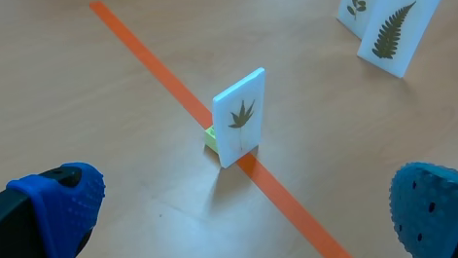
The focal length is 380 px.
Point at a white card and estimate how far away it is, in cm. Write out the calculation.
Position in the image: (406, 3)
Endpoints: (373, 15), (422, 33)
Apparent size = √((422 - 373)² + (33 - 15)²) = 52 px
True size ≈ 5.9 cm
Depth = focal length × true size / apparent size = 380 × 5.9 / 52 = 43.1 cm
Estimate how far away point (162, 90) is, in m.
0.433
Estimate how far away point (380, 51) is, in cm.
46.4
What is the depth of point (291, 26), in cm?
51.8
